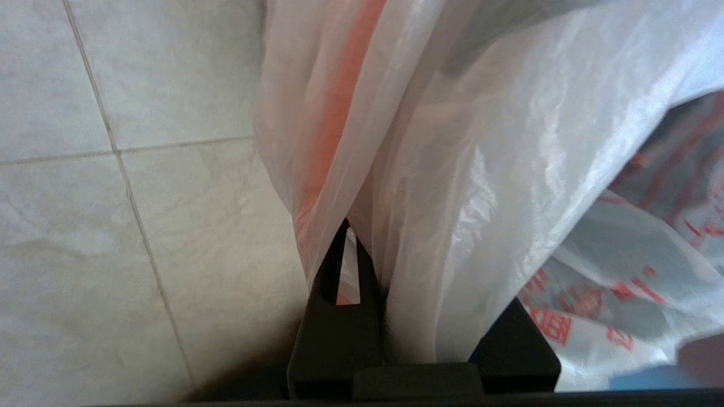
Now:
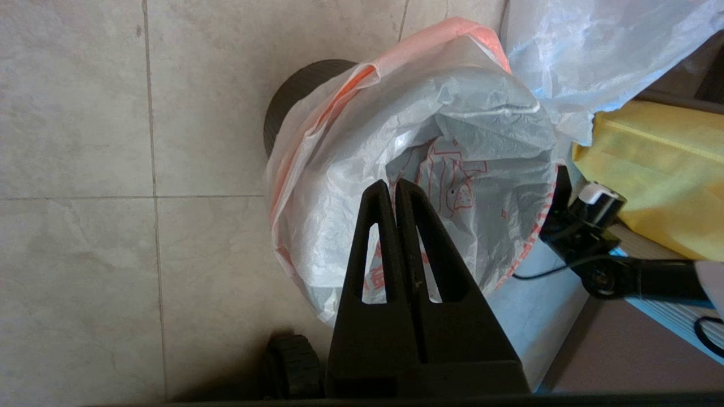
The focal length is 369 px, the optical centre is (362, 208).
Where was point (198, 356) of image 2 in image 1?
[222, 340]
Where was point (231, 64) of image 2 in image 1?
out of view
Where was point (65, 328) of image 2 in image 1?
[43, 335]
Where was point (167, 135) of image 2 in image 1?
[109, 50]
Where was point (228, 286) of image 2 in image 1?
[245, 259]
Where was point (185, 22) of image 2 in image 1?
out of view
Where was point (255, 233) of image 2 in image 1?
[272, 188]
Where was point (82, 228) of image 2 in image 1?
[18, 209]
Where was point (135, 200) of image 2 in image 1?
[87, 160]
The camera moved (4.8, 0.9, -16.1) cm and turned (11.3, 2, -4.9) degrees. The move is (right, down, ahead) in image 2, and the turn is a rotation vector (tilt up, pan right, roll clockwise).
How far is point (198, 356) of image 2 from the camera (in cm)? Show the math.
In image 1: (222, 340)
Lens distortion: small
With the camera's turn undone = (222, 340) rotated by (-11.3, -2, 4.9) degrees = (177, 417)
Parallax in y = 417 - 356 = 61 px
Pixels from centre = 417 - 208 = 209 px
Depth = (focal length * move down - pixels from centre * move ahead) / parallax = (369 * 0.9 - 209 * (-16.1)) / 61 = (332.1 - (-3364.9)) / 61 = 3697 / 61 = 60.6 cm
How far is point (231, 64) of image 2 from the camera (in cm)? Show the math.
In image 1: out of view, so can't triangulate
Estimated depth ~ 43.7 cm
